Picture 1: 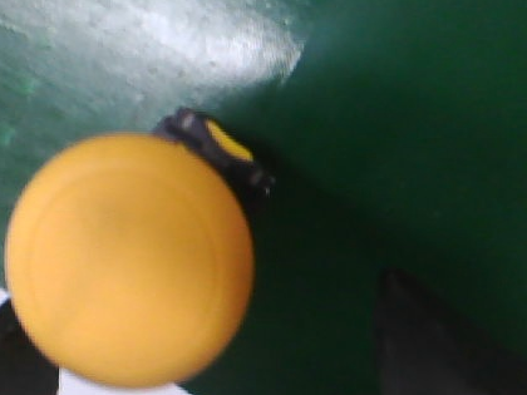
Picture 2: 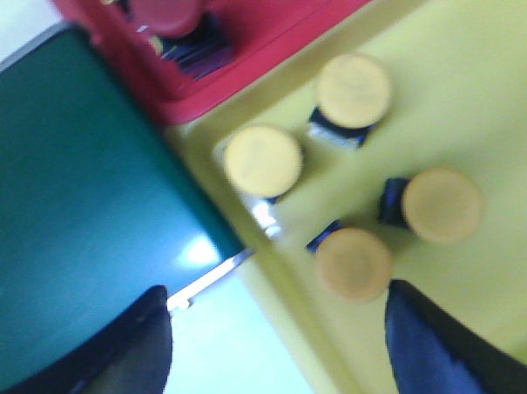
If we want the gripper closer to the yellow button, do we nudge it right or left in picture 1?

left

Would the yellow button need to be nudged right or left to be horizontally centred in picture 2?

left

